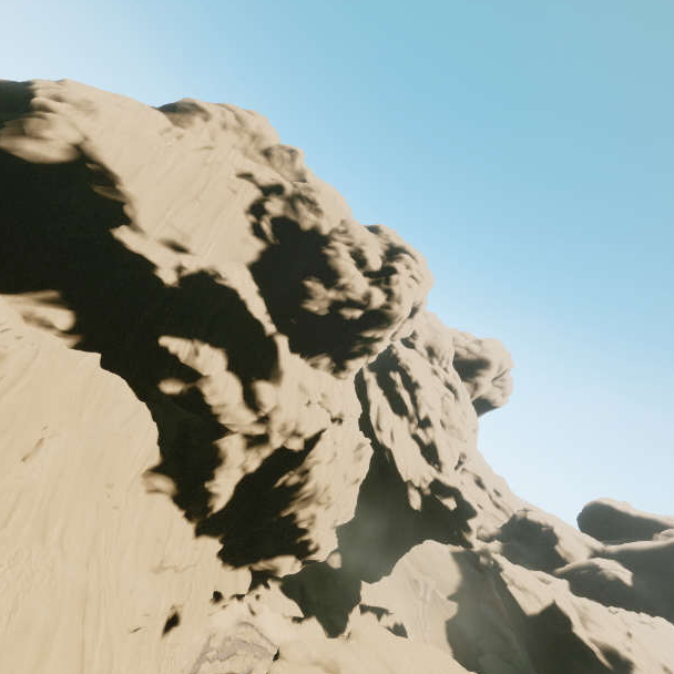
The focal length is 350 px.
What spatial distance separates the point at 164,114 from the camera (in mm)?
34544

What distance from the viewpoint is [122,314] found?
2713cm

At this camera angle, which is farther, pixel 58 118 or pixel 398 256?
pixel 398 256

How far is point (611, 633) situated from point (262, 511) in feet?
149

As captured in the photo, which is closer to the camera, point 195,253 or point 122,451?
point 122,451

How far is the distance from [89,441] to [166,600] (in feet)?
34.4

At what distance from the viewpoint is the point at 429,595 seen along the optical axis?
211 ft

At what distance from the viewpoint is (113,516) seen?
68.5 feet

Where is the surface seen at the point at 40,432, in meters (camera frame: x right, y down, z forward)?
(-14.07, 4.55, 17.16)

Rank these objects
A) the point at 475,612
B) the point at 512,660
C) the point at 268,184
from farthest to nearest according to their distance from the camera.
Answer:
1. the point at 475,612
2. the point at 512,660
3. the point at 268,184

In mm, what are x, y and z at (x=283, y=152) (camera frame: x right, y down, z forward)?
(-6099, -21136, 40434)

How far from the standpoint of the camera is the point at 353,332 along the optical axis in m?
34.4

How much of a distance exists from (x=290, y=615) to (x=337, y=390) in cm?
2435

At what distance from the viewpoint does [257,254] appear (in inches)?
1350

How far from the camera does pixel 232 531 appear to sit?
2896 cm

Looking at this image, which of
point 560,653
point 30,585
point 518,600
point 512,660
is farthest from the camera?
point 512,660

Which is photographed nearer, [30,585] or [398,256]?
[30,585]

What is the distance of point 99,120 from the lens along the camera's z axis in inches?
1011

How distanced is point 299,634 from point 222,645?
13424 millimetres

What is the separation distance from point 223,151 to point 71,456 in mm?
29821

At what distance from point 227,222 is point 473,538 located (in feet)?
159

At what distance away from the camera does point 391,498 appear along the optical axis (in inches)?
1884

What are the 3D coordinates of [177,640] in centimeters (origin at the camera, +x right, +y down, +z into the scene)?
(-1048, 2003, 2389)
